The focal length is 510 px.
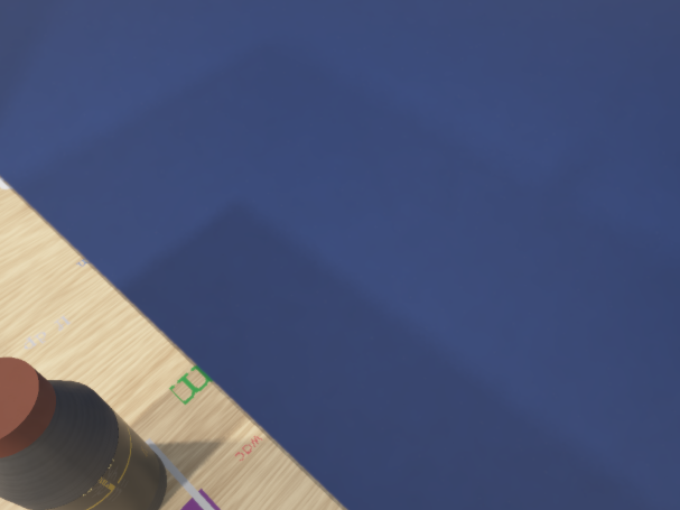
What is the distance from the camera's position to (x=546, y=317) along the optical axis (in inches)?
52.86

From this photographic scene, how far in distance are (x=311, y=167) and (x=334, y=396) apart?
772mm

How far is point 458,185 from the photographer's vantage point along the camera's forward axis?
1.626m

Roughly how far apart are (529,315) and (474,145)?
66.4cm

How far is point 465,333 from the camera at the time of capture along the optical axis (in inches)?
51.66

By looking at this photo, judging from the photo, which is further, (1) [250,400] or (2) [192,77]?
(2) [192,77]

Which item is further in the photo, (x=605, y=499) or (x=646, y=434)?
(x=646, y=434)

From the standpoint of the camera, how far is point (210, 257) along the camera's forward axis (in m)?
1.445

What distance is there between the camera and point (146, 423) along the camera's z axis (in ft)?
0.957

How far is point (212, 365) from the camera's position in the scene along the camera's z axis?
1.250 m

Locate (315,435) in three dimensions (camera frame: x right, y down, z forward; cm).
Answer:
(-5.6, 40.7, 115.3)

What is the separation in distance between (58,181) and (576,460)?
5.373ft

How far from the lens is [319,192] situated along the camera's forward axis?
1.600 metres

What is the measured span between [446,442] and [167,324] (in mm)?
744

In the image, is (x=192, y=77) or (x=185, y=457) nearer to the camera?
(x=185, y=457)

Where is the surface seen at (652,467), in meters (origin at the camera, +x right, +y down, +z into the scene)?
(0.689, 0.469, 1.120)

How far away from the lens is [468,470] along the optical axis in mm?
1113
